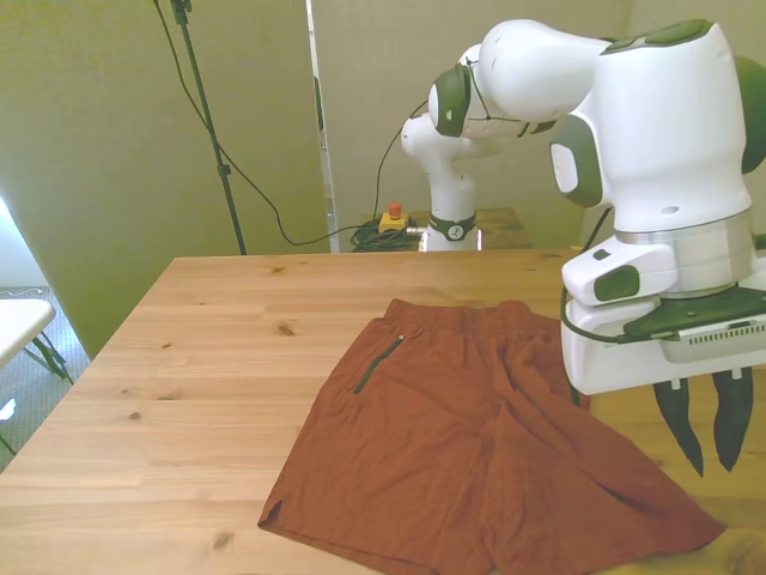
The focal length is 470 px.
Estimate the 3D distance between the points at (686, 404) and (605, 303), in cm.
11.3
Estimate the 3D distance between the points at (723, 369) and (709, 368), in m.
0.015
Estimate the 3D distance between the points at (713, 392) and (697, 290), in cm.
11.0
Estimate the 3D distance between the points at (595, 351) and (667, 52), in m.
0.211
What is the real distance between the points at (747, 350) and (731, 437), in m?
0.078
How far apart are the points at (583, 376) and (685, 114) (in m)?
0.199
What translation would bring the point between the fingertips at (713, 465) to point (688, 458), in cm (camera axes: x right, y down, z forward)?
-1.8, -0.4, 0.5
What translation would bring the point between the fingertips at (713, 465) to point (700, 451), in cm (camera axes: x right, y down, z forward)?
-1.9, -1.6, -1.2
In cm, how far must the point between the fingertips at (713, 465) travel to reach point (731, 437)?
3.5
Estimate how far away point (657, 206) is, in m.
0.323
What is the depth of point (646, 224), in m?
0.330
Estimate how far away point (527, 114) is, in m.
0.588
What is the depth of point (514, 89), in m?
0.570
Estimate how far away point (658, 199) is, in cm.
32.1
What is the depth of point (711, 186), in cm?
30.8
